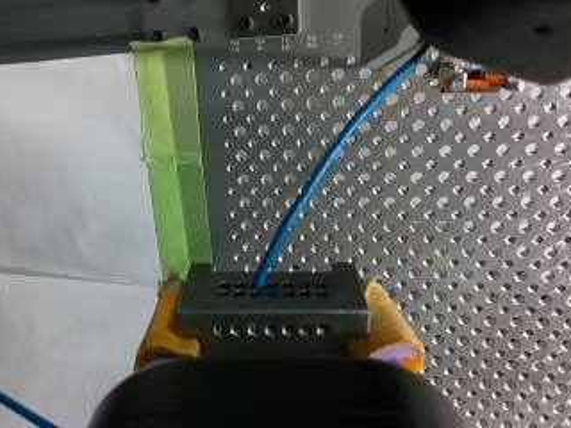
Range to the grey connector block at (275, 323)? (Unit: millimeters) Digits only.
116
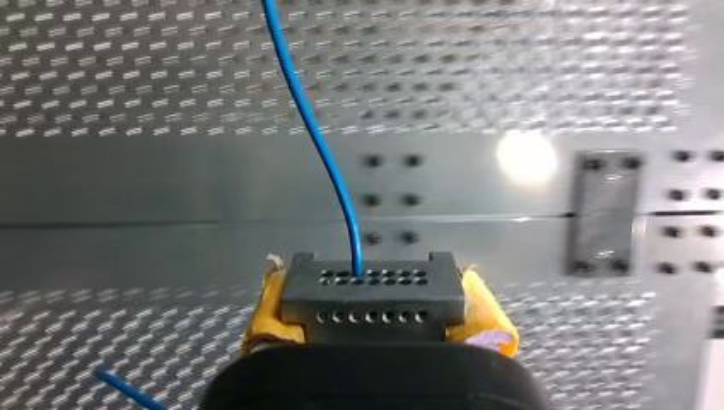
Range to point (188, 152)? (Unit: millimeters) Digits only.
386
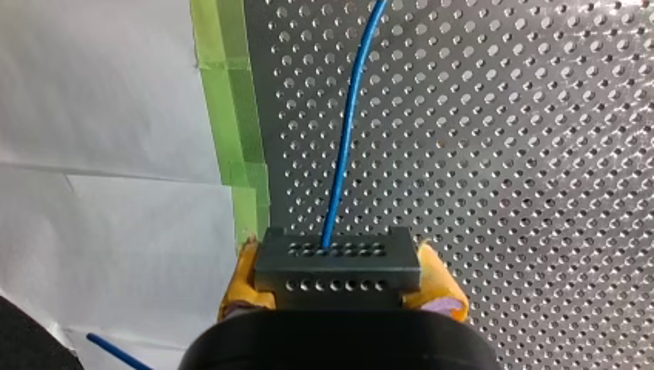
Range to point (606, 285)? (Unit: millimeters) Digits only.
464
